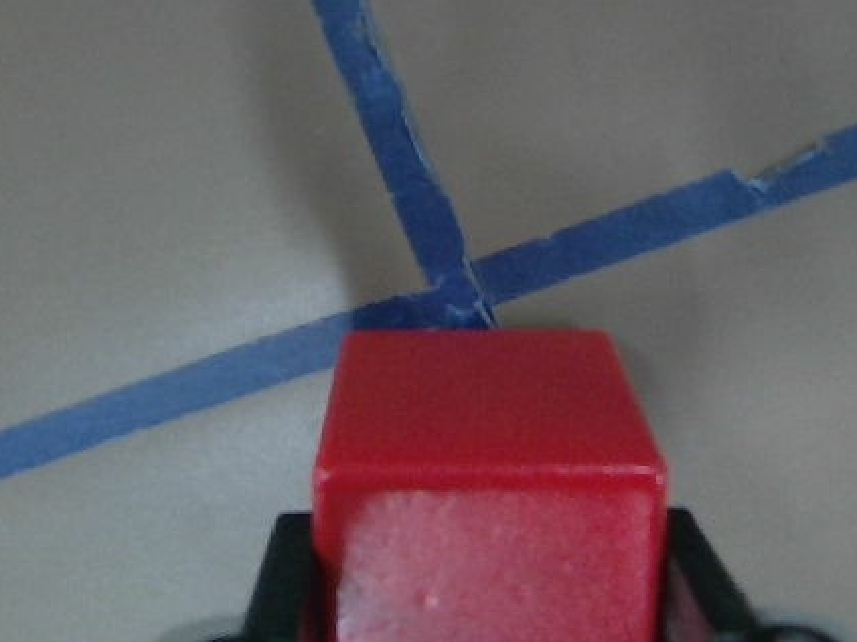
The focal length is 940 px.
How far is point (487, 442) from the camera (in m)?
0.137
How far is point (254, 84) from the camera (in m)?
0.168
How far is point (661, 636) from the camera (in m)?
0.143
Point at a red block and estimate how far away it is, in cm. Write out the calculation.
Location: (491, 474)
Edges: (315, 520), (663, 520)
Size in pixels = 663 − 315 = 348 px
Actual size ≈ 4.9 cm
Depth = focal length × actual size / size in pixels = 940 × 4.9 / 348 = 13.2 cm
